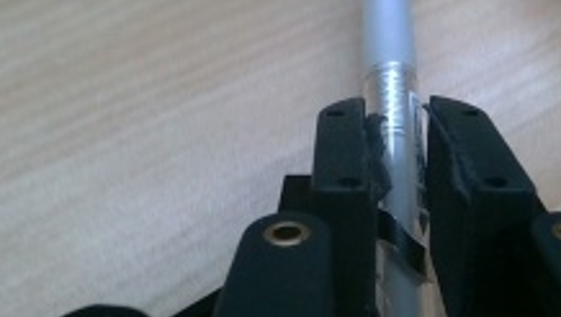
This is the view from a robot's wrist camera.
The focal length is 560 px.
1. Tell me the distance between the spot at (312, 251) and the spot at (456, 34). [cm] A rough figure will do. Spell it out.
ten centimetres
2. Is the separation between the spot at (449, 240) and the camera under 20 centimetres?
yes
3. How far is the spot at (34, 184) to the spot at (449, 240), in cm? A rough figure will do. Spell it out.
ten centimetres
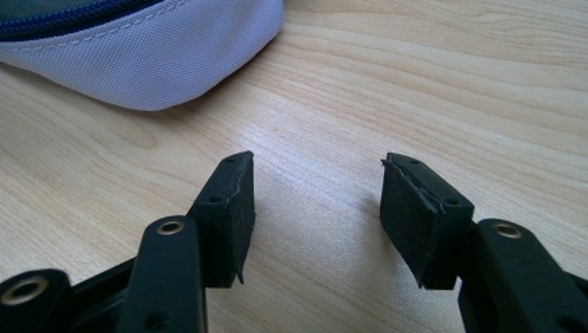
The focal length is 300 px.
4. Tell me the distance between the spot at (369, 233) and the spot at (334, 190). [cm] A rough figure will do. Spell it out.
two centimetres
5. Is the separation between the spot at (466, 108) and the camera under 9 centimetres?
no
6. How far is the spot at (444, 33) to the spot at (466, 108), in cm? A rough figure will do. Spell it out.
five centimetres
